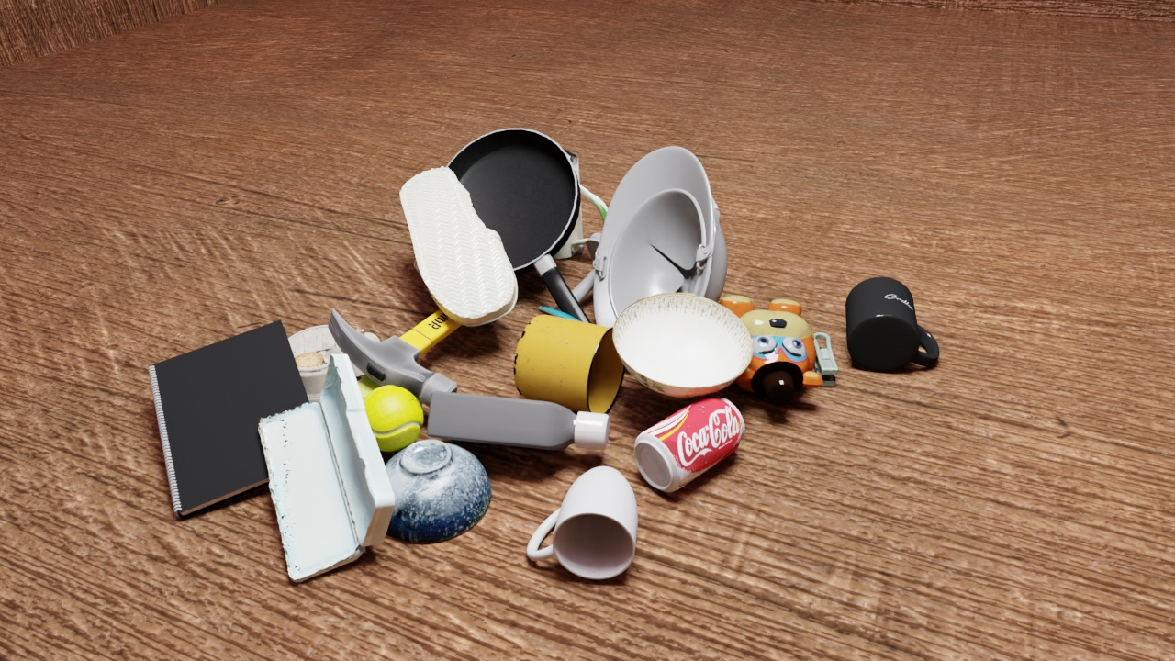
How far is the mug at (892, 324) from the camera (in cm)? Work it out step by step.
Endpoints: (890, 277), (890, 372)
Actual size ≈ 11.1 cm
Size in pixels = 372 - 277 = 95 px
Focal length ≈ 840 px
Distance = focal length × actual size / size in pixels = 840 × 11.1 / 95 = 98.1 cm
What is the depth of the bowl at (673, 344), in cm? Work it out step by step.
Endpoints: (613, 341), (751, 341)
Actual size ≈ 14.8 cm
Size in pixels = 751 - 613 = 138 px
Distance = focal length × actual size / size in pixels = 840 × 14.8 / 138 = 90.1 cm
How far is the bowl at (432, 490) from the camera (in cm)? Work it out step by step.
Endpoints: (392, 488), (491, 488)
Actual size ≈ 9.5 cm
Size in pixels = 491 - 392 = 99 px
Distance = focal length × actual size / size in pixels = 840 × 9.5 / 99 = 80.6 cm
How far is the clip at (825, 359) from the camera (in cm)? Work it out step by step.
Endpoints: (817, 332), (831, 387)
Actual size ≈ 6.6 cm
Size in pixels = √((831 - 817)² + (387 - 332)²) = 57 px
Distance = focal length × actual size / size in pixels = 840 × 6.6 / 57 = 97.3 cm
